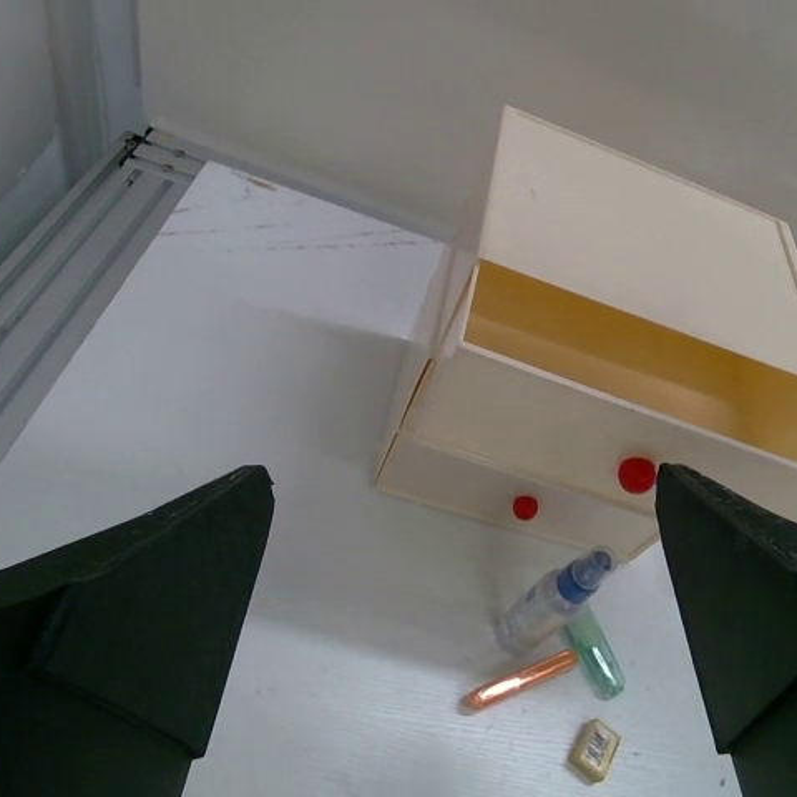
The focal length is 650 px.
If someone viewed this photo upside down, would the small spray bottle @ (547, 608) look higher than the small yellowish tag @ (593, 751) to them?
No.
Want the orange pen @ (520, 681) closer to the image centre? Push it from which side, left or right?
Right.
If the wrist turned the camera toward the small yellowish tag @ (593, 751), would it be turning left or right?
Right.
